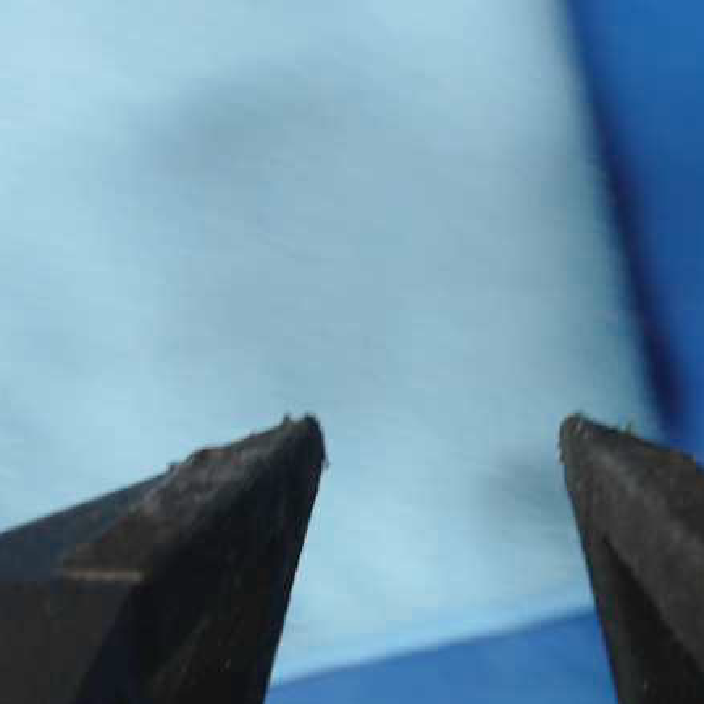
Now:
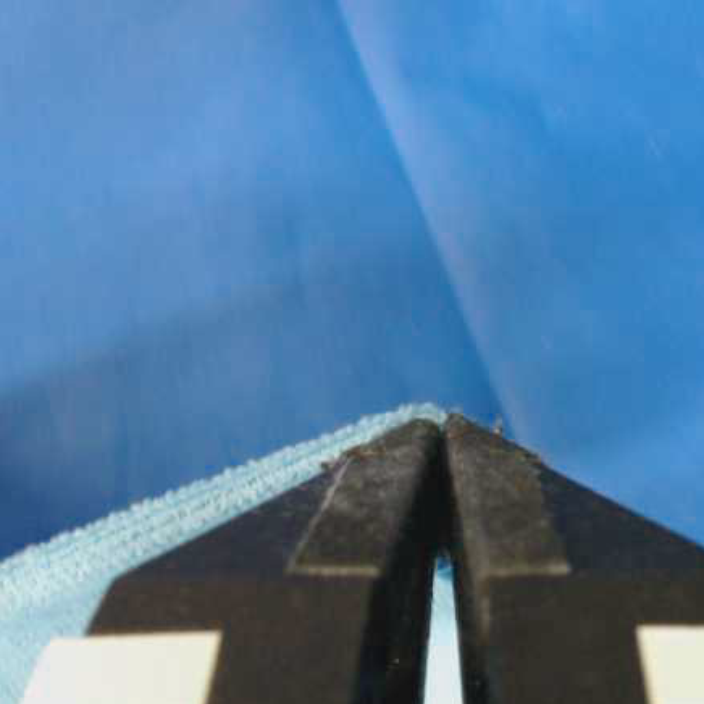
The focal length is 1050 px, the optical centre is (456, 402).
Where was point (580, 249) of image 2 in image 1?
out of view
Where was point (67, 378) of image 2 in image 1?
out of view
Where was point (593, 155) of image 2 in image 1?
out of view
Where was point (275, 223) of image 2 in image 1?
out of view
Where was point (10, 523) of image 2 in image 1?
out of view
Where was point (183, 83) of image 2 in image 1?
out of view
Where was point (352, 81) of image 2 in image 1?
out of view
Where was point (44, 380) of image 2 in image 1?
out of view
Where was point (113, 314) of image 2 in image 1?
out of view
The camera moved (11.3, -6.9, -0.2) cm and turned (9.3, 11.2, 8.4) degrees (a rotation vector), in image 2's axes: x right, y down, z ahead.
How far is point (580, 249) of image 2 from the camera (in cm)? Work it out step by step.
In image 1: out of view, so can't triangulate
Depth by eye ≈ 26.0 cm
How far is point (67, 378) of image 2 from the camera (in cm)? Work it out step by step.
In image 1: out of view, so can't triangulate
Depth by eye ≈ 25.0 cm
